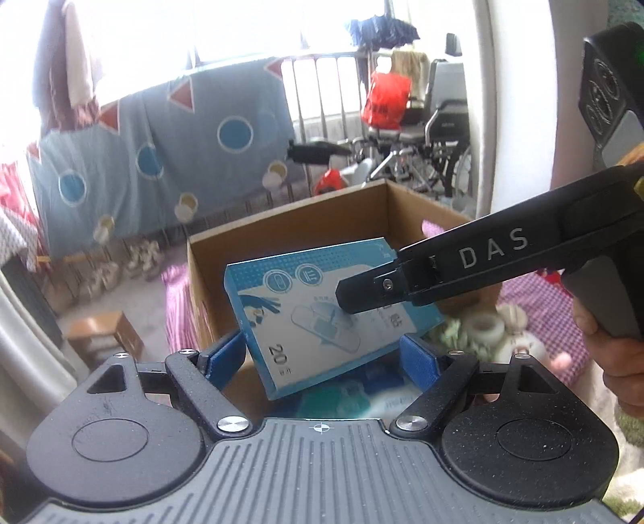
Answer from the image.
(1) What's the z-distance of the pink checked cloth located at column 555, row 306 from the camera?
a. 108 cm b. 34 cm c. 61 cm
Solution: b.
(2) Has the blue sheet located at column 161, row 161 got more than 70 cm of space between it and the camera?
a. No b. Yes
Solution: b.
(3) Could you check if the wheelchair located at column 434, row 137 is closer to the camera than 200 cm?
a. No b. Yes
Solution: b.
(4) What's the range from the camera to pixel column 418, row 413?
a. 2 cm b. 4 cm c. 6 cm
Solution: c.
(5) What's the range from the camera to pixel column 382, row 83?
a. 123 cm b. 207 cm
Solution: a.
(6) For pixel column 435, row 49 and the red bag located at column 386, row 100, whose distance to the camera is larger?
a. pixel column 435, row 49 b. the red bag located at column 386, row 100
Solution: a.
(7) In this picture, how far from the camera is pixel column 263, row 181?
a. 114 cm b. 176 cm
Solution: b.
